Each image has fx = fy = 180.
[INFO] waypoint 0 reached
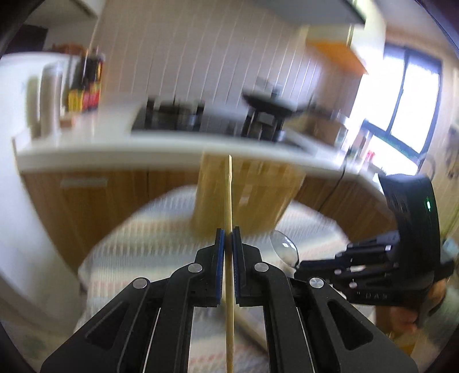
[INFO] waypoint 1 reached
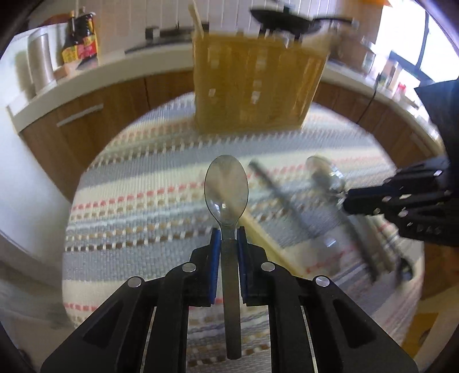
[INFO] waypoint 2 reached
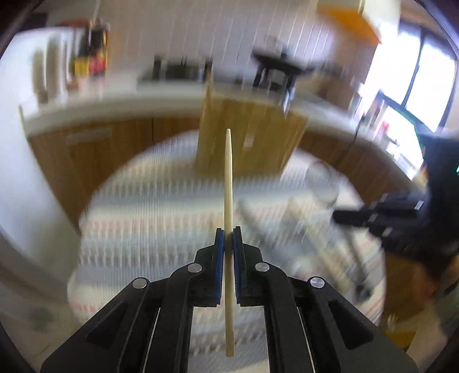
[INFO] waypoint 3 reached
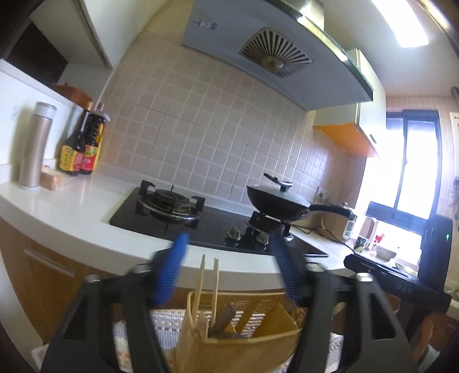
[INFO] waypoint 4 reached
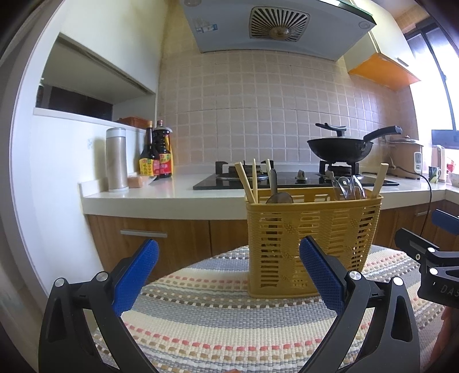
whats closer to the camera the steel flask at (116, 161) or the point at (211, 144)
steel flask at (116, 161)
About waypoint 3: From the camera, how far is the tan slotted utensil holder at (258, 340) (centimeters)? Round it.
12
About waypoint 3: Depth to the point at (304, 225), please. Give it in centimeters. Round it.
114
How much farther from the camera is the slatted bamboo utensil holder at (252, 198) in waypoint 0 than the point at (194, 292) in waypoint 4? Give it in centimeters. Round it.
6
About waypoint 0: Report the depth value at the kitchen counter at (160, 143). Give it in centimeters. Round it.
37
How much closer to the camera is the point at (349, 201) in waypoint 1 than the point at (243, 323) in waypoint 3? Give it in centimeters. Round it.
6
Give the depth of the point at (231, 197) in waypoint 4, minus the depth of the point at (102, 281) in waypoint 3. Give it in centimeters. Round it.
29
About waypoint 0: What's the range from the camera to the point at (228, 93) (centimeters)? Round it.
88
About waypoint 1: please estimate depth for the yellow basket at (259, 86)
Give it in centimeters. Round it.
20
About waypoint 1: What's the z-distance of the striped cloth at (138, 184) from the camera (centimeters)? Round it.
19
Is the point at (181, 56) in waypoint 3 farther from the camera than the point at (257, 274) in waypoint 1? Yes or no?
yes
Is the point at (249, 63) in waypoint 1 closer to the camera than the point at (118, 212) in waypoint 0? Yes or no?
yes
